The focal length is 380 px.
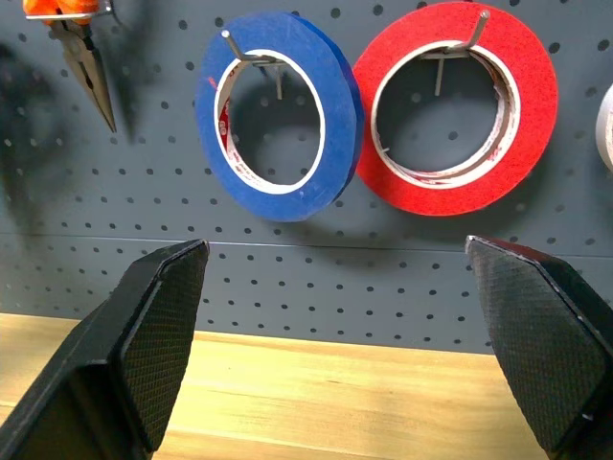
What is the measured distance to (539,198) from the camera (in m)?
0.243

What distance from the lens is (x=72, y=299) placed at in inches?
14.97

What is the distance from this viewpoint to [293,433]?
26.3cm

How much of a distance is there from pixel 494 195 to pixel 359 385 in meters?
0.170

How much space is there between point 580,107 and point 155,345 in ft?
0.827

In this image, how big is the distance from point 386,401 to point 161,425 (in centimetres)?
24.2

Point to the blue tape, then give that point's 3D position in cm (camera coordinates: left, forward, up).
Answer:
(279,115), at (1.4, 24.4, 7.4)

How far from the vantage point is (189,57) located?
0.241 metres

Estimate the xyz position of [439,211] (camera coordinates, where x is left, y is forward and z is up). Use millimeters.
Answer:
(-86, 236, 12)

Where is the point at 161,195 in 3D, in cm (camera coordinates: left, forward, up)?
(11.0, 29.8, 2.8)

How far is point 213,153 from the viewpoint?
230 mm

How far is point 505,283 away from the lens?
0.278 feet

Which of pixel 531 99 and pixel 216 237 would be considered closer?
pixel 531 99

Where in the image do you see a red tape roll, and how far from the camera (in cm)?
(450, 106), 22.1 cm

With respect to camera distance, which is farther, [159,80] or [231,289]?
[231,289]

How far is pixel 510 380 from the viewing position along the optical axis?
0.273ft

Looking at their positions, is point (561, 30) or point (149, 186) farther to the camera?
point (149, 186)

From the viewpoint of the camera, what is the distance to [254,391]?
11.61 inches
